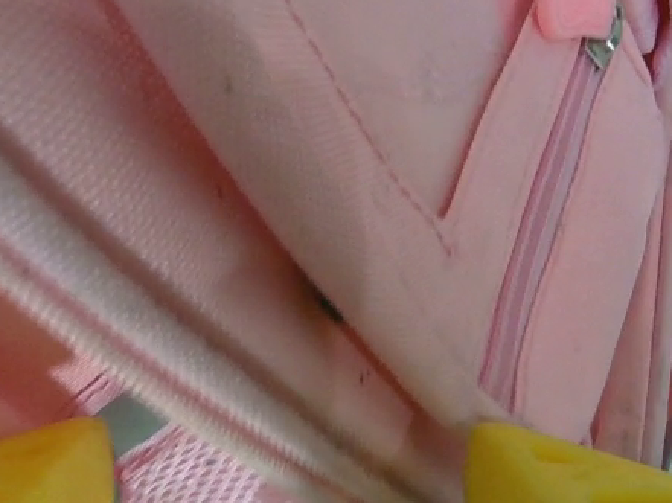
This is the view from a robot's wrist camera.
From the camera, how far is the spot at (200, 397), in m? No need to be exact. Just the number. 0.07
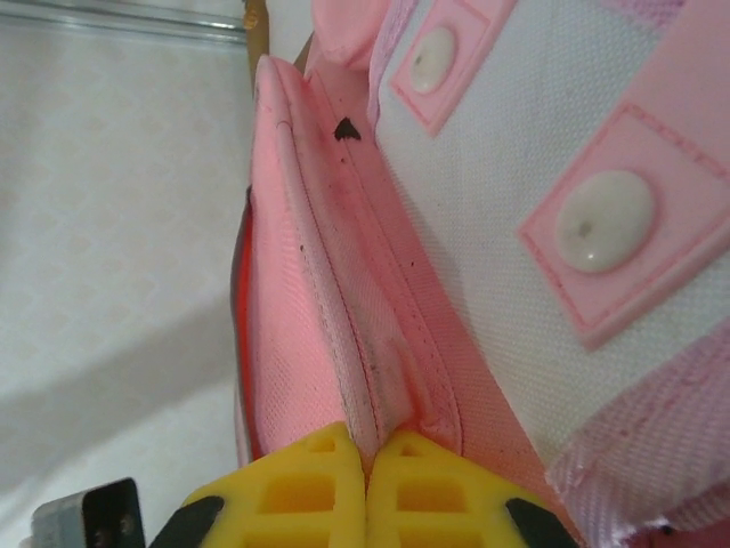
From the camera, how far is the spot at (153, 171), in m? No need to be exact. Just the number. 0.66
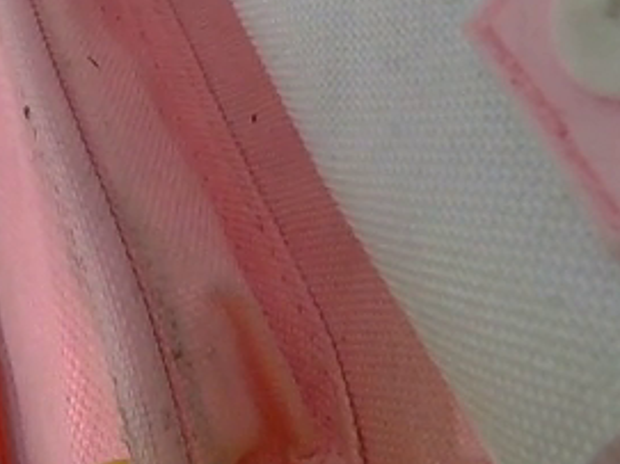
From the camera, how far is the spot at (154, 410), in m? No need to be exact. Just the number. 0.08
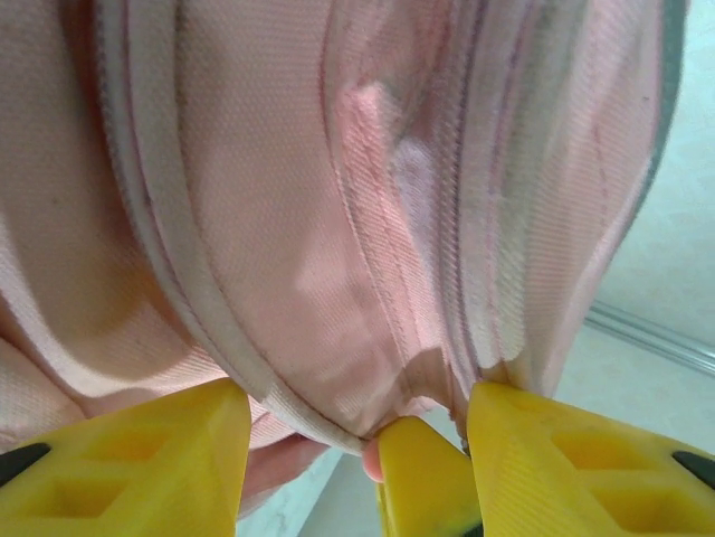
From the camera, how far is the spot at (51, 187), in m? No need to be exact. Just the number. 0.06
